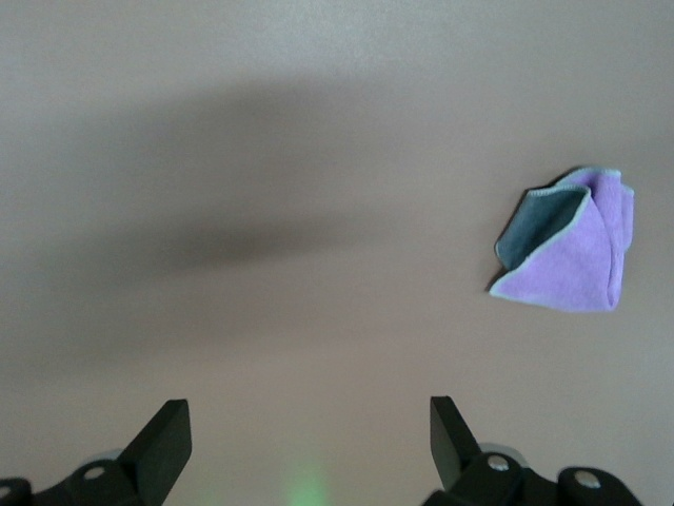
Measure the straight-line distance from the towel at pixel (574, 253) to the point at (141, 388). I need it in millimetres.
482 mm
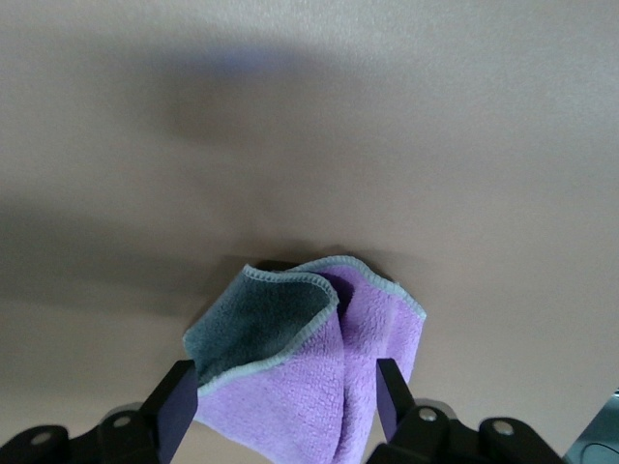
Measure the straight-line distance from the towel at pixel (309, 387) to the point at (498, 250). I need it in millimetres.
130 mm
